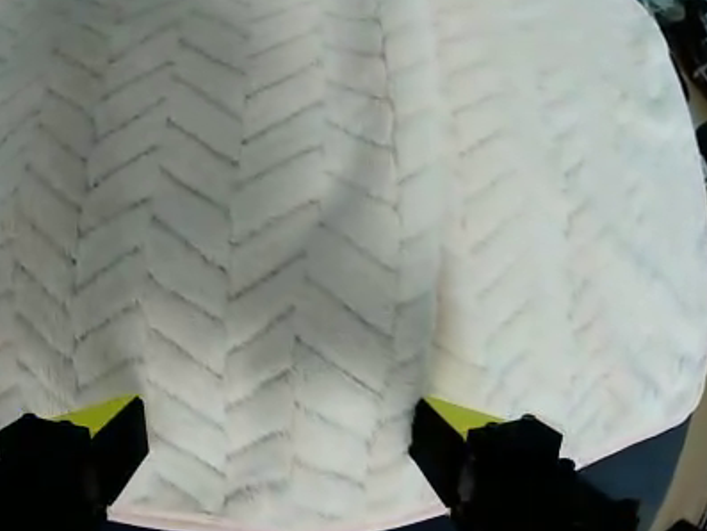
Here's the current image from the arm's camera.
### Along the viewing direction, how far away is the surface at (456, 371)? In centimetres, please. A rough figure will do.
12 centimetres

### Can you measure the surface at (65, 36) to the surface at (447, 223)? In centimetres, please. A rough figure will do.
17 centimetres

### Tell me the distance between the surface at (289, 503) and the surface at (568, 109). In centimetres, please. A rough figure will do.
20 centimetres

### Please identify which of the surface at (289, 503) and the surface at (568, 293) is nearest the camera.
the surface at (289, 503)

### Quick check: how far is the surface at (568, 293) from the surface at (405, 164)? In centimetres, please. A rough figure will do.
8 centimetres

### Work out how far the surface at (65, 36) is from the camera's viewpoint. In centimetres, please. A rough figure will do.
10 centimetres

### Tell me how far into the scene the surface at (568, 109) sits, measured from the camera. In centimetres, please. A rough figure will do.
14 centimetres

### Give me the range from the camera to the surface at (405, 164). In centimetres, please. A rough figure will do.
12 centimetres

